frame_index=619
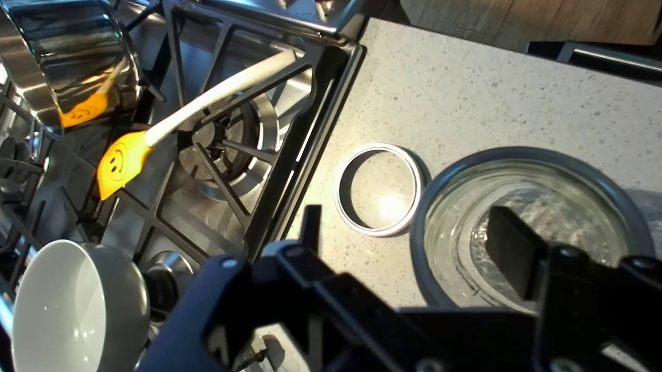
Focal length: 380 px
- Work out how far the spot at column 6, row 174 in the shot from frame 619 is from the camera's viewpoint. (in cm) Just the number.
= 69.7
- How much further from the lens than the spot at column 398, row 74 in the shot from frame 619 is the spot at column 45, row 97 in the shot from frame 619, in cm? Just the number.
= 11.0
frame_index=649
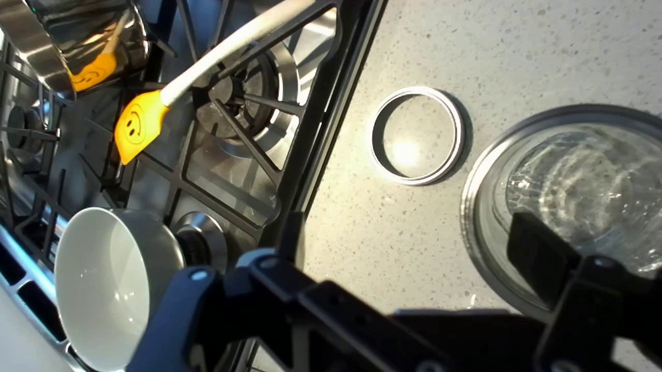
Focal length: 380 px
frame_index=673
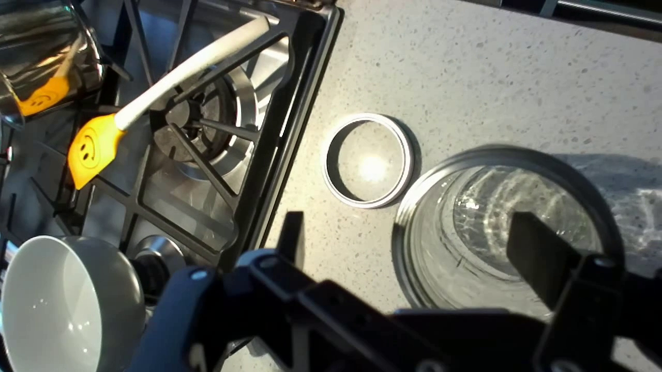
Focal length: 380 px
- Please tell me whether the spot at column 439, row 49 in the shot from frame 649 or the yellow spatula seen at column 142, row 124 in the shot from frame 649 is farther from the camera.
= yellow spatula seen at column 142, row 124 in the shot from frame 649
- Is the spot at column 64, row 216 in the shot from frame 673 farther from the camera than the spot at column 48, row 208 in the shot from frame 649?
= No
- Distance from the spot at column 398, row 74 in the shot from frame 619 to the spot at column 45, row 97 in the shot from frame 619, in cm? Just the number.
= 43.8
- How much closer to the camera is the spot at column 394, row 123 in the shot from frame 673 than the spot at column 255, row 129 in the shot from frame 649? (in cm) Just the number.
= 11.2
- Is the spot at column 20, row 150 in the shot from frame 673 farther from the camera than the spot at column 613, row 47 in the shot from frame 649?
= Yes
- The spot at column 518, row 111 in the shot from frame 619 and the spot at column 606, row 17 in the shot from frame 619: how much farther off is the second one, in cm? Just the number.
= 70.2
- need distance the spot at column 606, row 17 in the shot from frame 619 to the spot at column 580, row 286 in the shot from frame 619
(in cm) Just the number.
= 123.3
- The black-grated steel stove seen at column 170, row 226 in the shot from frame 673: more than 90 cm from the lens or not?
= No
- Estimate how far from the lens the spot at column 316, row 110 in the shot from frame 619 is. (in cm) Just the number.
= 37.6
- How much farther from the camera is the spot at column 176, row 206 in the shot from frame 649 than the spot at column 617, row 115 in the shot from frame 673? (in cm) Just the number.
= 17.9
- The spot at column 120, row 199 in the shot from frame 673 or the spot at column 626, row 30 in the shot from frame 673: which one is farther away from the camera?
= spot at column 120, row 199 in the shot from frame 673
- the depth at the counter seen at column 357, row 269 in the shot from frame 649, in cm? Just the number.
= 38.1
